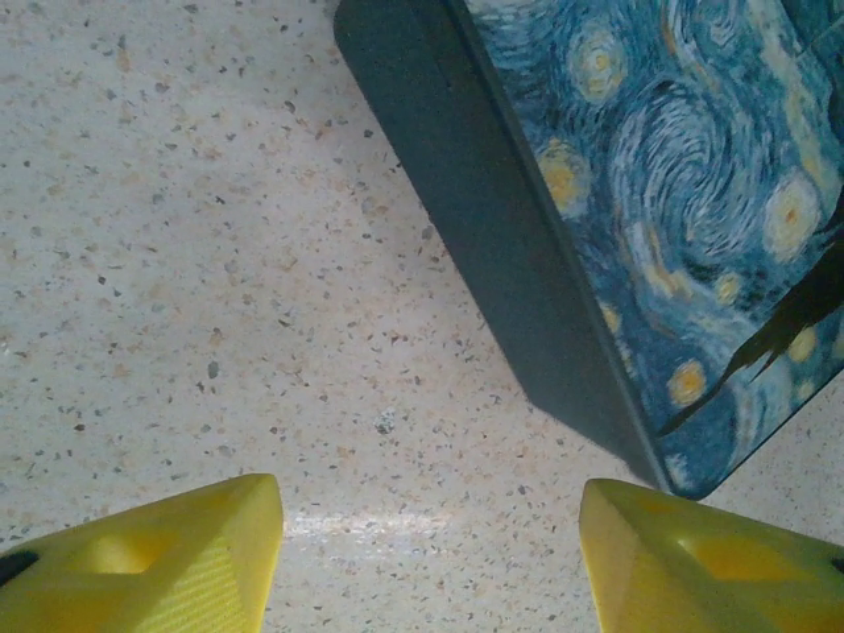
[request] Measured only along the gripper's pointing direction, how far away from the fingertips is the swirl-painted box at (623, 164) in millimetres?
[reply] 53
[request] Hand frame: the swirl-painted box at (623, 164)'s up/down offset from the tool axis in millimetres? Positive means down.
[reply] -51
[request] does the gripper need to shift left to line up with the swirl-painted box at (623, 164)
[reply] no
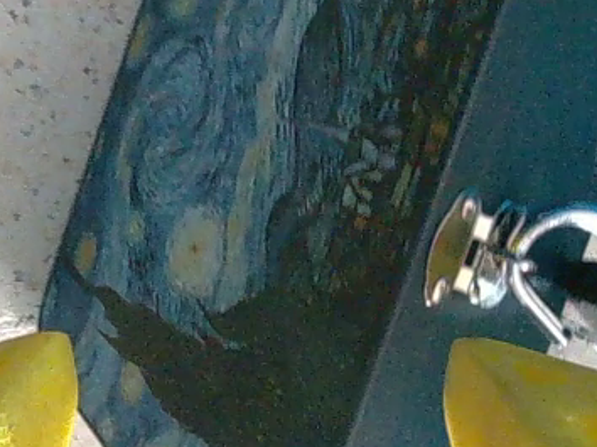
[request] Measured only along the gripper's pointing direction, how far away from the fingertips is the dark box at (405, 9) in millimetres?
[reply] 61
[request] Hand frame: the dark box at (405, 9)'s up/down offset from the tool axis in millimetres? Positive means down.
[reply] -35
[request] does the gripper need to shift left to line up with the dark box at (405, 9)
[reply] no
